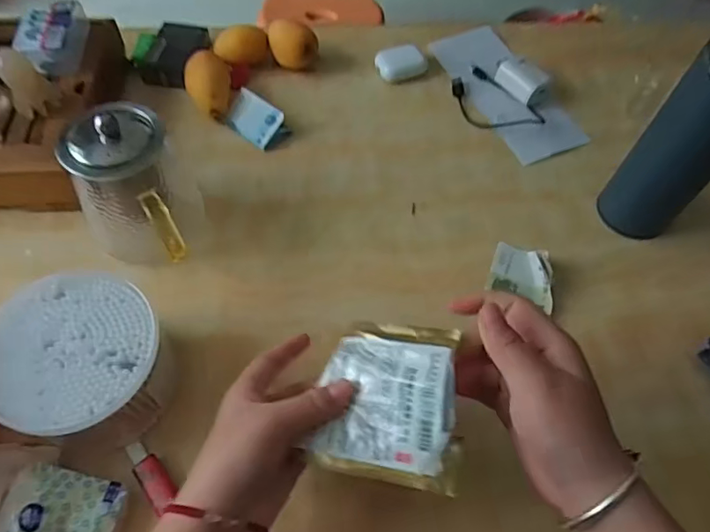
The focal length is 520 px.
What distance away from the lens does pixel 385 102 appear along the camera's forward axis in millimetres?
600

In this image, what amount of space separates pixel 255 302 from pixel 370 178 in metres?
0.176

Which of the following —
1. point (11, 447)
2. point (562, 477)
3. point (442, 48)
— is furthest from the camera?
point (442, 48)

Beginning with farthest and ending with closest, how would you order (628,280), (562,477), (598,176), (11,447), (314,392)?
(598,176), (628,280), (11,447), (314,392), (562,477)

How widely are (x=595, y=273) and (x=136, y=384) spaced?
0.404m

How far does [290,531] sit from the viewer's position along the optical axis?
0.370 meters

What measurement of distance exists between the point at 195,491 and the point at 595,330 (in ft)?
1.162

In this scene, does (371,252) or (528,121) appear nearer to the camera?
(371,252)

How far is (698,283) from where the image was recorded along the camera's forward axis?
0.493 meters

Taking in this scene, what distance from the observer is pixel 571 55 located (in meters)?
0.652

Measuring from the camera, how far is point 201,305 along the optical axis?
1.507 feet

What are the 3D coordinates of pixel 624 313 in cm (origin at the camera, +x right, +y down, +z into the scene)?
(23.7, 4.2, 46.3)

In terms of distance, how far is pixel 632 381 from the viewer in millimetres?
439

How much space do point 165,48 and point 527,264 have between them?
0.475 metres

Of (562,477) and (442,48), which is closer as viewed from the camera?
(562,477)

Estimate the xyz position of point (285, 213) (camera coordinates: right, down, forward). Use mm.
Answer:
(-69, -52, 516)

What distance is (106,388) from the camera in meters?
0.349

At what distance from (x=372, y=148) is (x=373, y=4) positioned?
2.260 ft

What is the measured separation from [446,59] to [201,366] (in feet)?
1.510

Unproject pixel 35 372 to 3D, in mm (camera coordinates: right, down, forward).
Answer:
(-218, 72, 351)

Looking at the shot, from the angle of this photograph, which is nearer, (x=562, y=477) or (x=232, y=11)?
(x=562, y=477)

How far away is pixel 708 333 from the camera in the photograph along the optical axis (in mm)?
463

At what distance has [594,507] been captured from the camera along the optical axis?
0.274 meters
